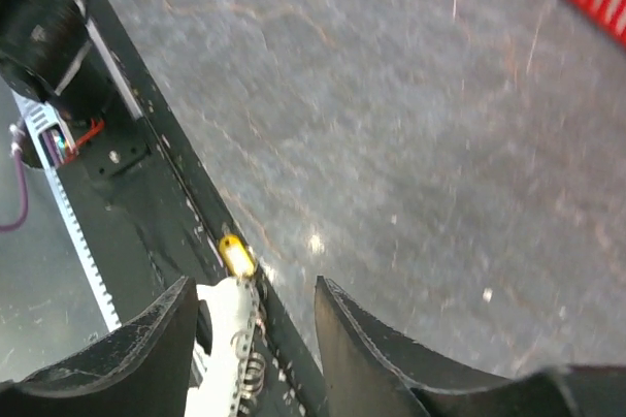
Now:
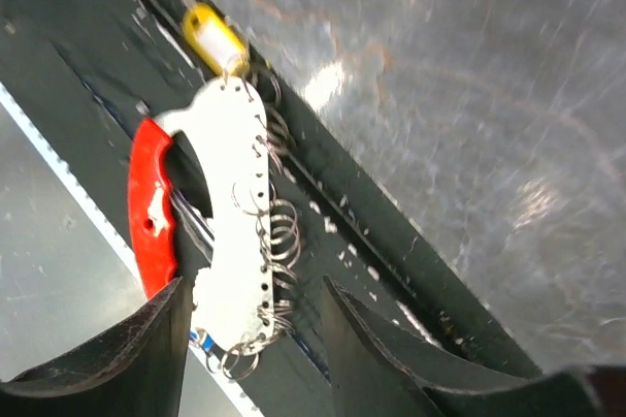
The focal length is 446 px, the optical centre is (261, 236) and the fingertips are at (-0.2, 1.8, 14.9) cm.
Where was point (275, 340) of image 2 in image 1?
out of view
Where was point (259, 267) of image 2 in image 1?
[232, 393]
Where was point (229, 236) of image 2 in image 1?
[219, 370]
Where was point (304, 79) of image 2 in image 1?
[285, 292]
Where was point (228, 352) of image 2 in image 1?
out of view
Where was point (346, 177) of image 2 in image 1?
[294, 350]
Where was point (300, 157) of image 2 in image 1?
[269, 333]
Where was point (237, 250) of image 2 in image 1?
[221, 379]
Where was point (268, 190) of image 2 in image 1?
[250, 346]
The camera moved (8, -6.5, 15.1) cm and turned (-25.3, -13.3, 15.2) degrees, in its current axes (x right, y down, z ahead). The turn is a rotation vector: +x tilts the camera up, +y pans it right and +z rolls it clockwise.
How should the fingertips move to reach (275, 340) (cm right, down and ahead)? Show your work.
Same point in image 1: out of view, so can't triangulate
Depth by eye ≈ 24.9 cm
Right of the camera = (x - centre x) * depth / focal length = (275 - 261) * 24.9 / 446 = 0.8 cm
Down from the camera = (y - centre y) * depth / focal length = (340 - 236) * 24.9 / 446 = 5.8 cm
Offset = (right, down, depth) - fingertips = (0.8, 5.8, 24.9) - (-0.2, 1.8, 14.9) = (1.0, 4.0, 10.0) cm
Between the fingers? no
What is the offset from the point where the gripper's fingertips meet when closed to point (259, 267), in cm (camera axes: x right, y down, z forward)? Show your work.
Same point in image 1: (232, 393)
Lens distortion: small
With the camera's turn undone = (232, 393) rotated by (25.3, 13.3, -15.2) degrees = (351, 180)
Shift in x = 351 - 259 = 92 px
Pixels from centre = 351 - 261 = 90 px
Depth = (focal length * move right - pixels from centre * move ahead) / shift = (446 * 8 - 90 * 15.1) / 92 = (3568 - 1359) / 92 = 2209 / 92 = 24.0 cm
Right of the camera = (x - centre x) * depth / focal length = (259 - 261) * 24.0 / 446 = -0.1 cm
Down from the camera = (y - centre y) * depth / focal length = (267 - 236) * 24.0 / 446 = 1.7 cm
Offset = (right, down, depth) - fingertips = (-0.1, 1.7, 24.0) - (-0.2, 1.8, 14.9) = (0.1, -0.1, 9.1) cm
Between the fingers? no
